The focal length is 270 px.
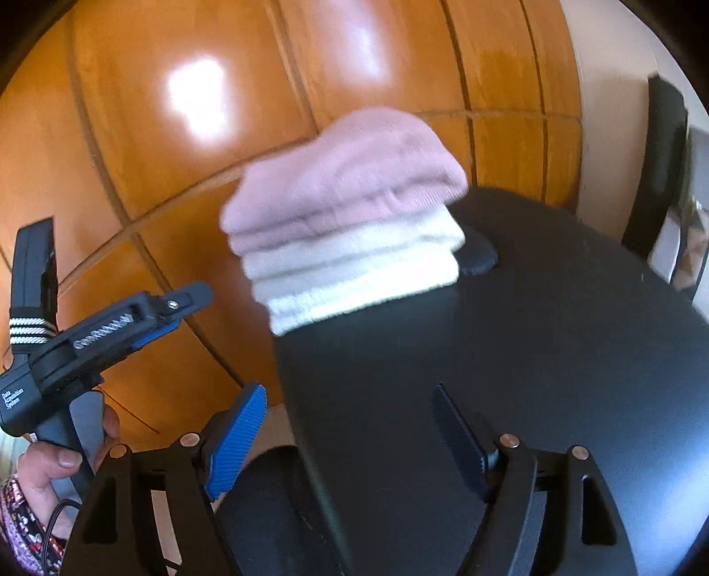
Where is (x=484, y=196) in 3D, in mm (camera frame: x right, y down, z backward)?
(235, -194, -404)

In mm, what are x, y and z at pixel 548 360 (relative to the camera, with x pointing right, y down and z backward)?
(157, 41, -170)

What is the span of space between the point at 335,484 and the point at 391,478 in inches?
1.41

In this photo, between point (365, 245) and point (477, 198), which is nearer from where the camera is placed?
point (365, 245)

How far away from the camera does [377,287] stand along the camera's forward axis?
0.25 metres

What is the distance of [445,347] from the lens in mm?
208

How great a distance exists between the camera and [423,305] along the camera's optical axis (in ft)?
0.82

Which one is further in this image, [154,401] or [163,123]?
[154,401]

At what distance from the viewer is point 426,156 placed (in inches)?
7.37

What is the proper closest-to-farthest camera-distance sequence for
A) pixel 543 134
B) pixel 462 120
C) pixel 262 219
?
pixel 262 219 < pixel 462 120 < pixel 543 134

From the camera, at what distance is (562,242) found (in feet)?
0.88

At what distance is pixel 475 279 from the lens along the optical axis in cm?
25.7

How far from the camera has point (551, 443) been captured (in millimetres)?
125

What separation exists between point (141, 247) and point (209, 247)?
0.13m

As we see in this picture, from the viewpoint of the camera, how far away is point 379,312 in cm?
25.6

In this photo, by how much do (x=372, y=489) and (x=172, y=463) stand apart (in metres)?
0.12

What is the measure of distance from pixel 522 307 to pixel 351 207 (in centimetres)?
17.8

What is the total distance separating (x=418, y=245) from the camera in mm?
236

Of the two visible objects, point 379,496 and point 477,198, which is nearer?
point 379,496

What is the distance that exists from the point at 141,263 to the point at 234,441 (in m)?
0.47

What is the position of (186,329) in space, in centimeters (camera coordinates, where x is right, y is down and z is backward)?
(-33.5, 4.4, -48.8)

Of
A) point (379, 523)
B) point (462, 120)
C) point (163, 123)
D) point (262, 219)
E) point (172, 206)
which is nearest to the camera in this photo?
point (379, 523)

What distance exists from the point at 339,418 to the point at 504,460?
0.456 feet
